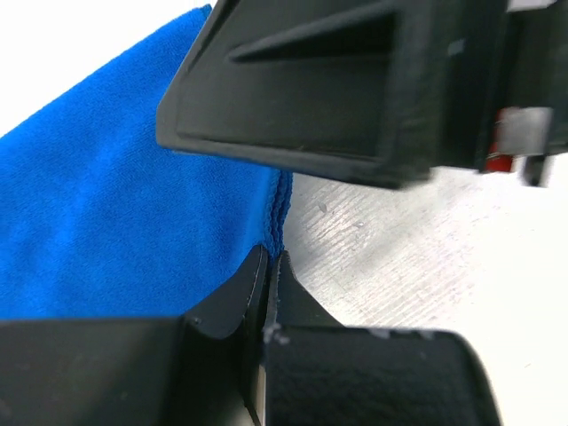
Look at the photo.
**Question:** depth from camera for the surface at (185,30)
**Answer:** 168 mm

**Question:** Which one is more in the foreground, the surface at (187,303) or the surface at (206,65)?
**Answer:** the surface at (206,65)

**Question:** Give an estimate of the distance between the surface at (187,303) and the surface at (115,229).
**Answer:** 55 mm

